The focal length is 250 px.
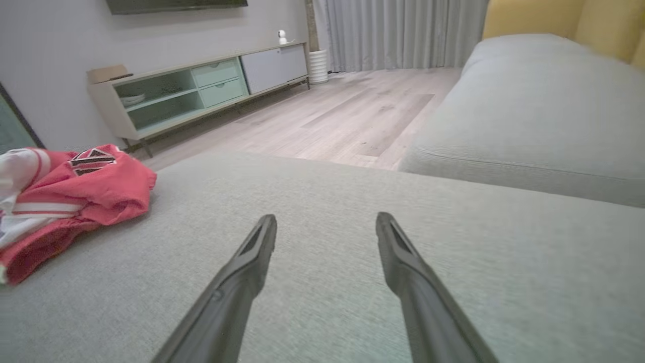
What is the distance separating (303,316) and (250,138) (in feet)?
5.612

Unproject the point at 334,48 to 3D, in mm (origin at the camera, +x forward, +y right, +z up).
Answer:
(3536, 168, 2200)

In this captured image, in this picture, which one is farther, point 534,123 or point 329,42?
point 329,42

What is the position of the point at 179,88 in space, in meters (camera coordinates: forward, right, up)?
(1.865, -1.091, 0.860)

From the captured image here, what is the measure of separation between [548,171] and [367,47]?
3.600 meters

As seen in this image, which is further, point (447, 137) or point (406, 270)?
point (447, 137)

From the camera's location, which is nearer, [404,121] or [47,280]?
[47,280]

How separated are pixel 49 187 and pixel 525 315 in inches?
18.05

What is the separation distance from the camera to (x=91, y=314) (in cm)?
20.3

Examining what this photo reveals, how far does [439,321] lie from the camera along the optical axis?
0.199ft

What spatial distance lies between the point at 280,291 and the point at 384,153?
114.0 cm

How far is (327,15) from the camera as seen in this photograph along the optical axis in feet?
10.985

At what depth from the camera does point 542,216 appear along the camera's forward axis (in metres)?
0.222

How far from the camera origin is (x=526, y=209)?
0.769ft

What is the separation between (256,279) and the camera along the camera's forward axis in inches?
3.36

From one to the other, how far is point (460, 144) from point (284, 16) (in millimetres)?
3051

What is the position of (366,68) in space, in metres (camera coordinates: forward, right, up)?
(3.458, 0.608, 1.871)

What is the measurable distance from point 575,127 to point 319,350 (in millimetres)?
529

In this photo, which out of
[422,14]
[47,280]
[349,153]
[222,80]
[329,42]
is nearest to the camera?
[47,280]

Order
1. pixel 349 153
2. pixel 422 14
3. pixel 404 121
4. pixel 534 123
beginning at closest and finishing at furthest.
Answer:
pixel 534 123, pixel 349 153, pixel 404 121, pixel 422 14

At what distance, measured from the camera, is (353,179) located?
327 millimetres

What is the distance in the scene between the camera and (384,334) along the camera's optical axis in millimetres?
148

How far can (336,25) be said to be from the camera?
11.052 feet
